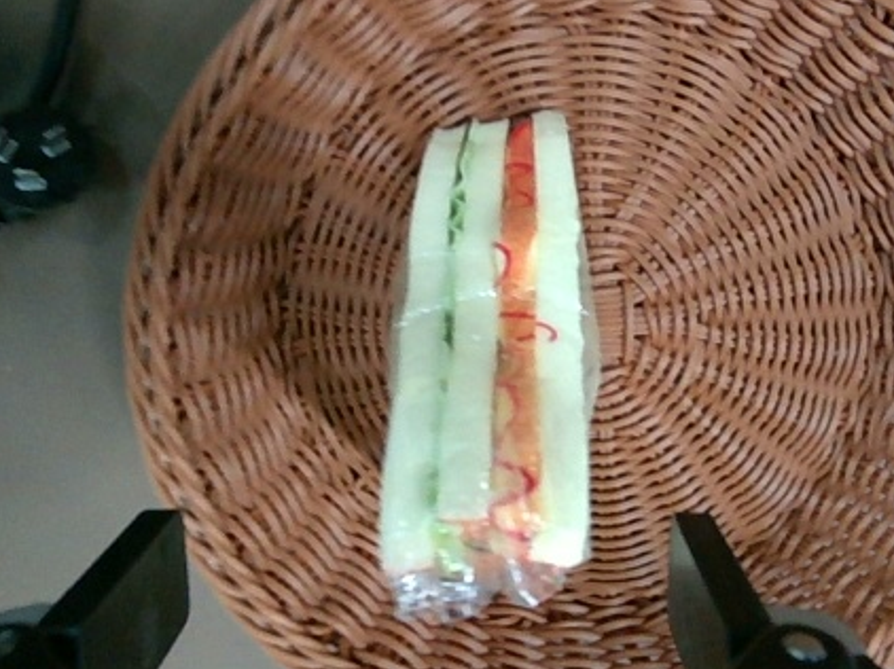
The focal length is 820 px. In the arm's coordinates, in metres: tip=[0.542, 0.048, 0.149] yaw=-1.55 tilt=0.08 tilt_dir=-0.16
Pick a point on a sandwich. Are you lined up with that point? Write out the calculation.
Sandwich: at (490, 356)
Where the gripper would land: (441, 469)
Gap right in the image ~ 0.012 m
Gap up in the image ~ 0.022 m
Image right, in the arm's axes = (cos(yaw), sin(yaw)) = (cos(-1.55), sin(-1.55)) = (0.021, -1.000)
Image up, in the arm's axes = (-sin(yaw), cos(yaw)) = (1.000, 0.021)
Move = gap right * image right + gap up * image up = 0.012 * (0.021, -1.000) + 0.022 * (1.000, 0.021) = (0.022, -0.012) m
Target = tip + move = (0.542, 0.048) + (0.022, -0.012) = (0.564, 0.036) m
Length of the move = sqrt(0.022**2 + (-0.012)**2) = 0.025 m
Lined up (within 0.02 m)? 0.025 >= 0.02, so no
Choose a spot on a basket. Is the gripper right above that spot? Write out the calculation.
Basket: at (829, 274)
Where the gripper would land: (441, 469)
Gap right in the image ~ 0.135 m
Gap up in the image ~ 0.034 m
Image right, in the arm's axes = (cos(yaw), sin(yaw)) = (cos(-1.55), sin(-1.55)) = (0.021, -1.000)
Image up, in the arm's axes = (-sin(yaw), cos(yaw)) = (1.000, 0.021)
Move = gap right * image right + gap up * image up = 0.135 * (0.021, -1.000) + 0.034 * (1.000, 0.021) = (0.037, -0.134) m
Target = tip + move = (0.542, 0.048) + (0.037, -0.134) = (0.579, -0.086) m
Length of the move = sqrt(0.037**2 + (-0.134)**2) = 0.139 m
Lined up (within 0.02 m)? 0.139 >= 0.02, so no
